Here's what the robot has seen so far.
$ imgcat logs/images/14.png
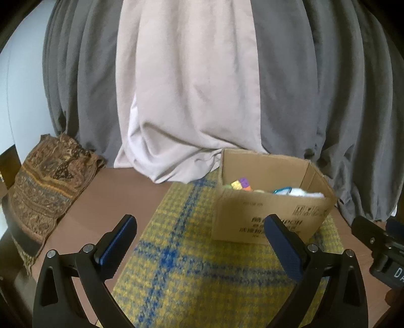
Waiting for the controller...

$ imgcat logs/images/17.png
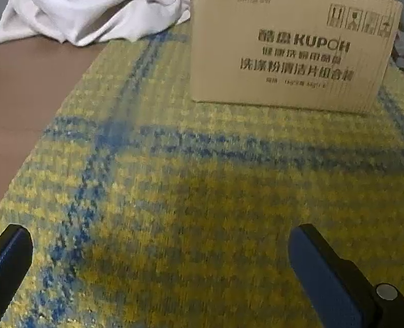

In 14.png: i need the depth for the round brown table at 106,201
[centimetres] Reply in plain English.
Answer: It's about 40.4 centimeters away.
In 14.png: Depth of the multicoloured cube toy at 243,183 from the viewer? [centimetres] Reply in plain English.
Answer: Estimated at 36.8 centimeters.
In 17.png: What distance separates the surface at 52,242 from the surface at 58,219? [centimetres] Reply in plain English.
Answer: roughly 2.2 centimeters
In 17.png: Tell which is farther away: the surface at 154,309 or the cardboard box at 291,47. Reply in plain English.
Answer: The cardboard box at 291,47, it's more distant.
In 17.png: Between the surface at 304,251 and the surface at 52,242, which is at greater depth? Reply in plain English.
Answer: The surface at 52,242 is deeper.
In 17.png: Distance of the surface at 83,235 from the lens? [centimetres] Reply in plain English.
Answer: Estimated at 22.3 centimeters.
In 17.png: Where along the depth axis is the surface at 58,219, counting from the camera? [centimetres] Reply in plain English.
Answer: Roughly 23.1 centimeters from the viewpoint.
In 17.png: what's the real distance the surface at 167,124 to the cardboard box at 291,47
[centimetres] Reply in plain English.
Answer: They're about 15.5 centimeters apart.
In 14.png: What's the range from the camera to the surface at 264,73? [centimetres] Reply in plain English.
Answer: About 36.7 centimeters.
